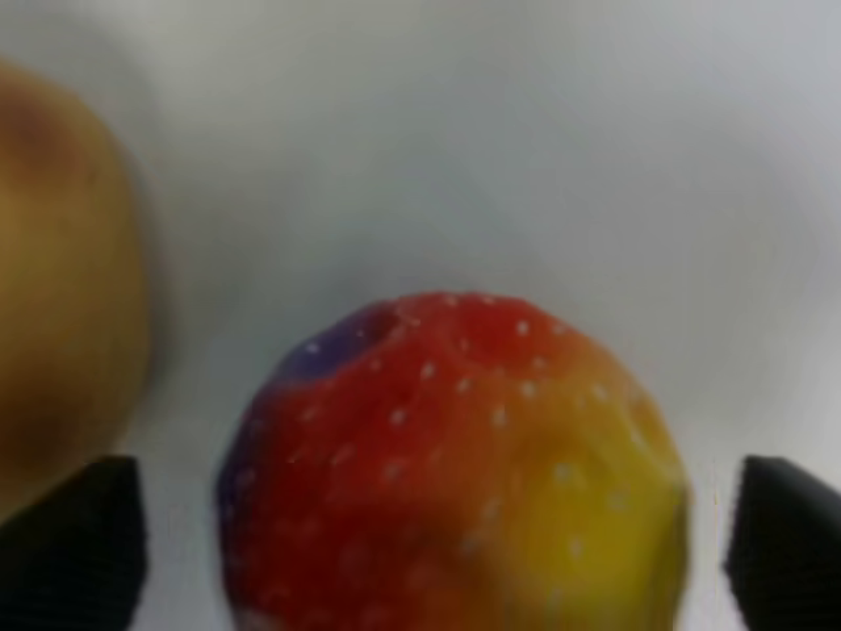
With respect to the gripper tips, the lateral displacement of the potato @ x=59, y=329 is 0.05 m left.
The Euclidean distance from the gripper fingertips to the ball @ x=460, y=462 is 0.03 m.
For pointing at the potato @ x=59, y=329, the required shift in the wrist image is up.
